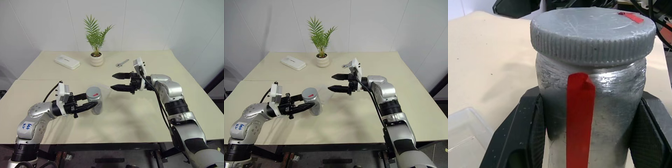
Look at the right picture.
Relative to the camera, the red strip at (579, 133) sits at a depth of 71 millimetres.
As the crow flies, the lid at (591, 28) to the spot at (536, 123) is 38 millimetres.
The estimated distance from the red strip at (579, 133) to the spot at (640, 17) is 52 millimetres.
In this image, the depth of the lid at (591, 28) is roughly 66 millimetres.
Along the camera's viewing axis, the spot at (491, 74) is 424 millimetres out.
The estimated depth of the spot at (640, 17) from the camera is 76 millimetres.
